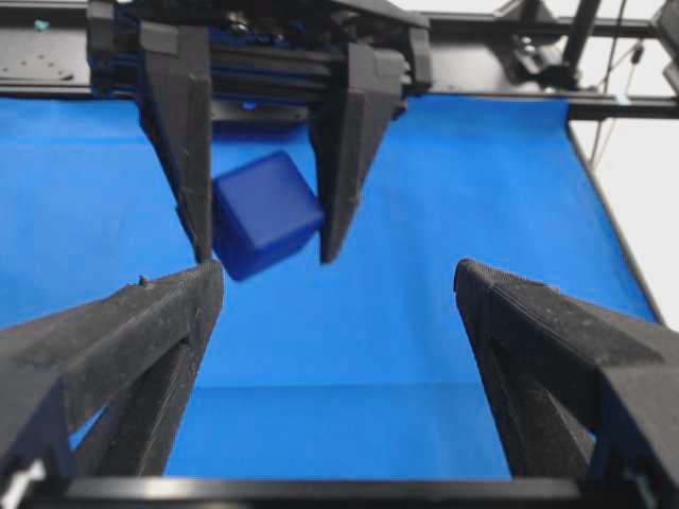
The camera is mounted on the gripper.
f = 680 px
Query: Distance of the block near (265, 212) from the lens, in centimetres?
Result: 24.3 centimetres
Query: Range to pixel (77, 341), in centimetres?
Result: 10.5 centimetres
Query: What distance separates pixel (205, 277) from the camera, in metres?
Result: 0.151 metres
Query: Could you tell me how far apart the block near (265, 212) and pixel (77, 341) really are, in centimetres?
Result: 14.2 centimetres
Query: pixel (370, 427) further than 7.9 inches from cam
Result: yes
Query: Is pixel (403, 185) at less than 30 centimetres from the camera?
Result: no
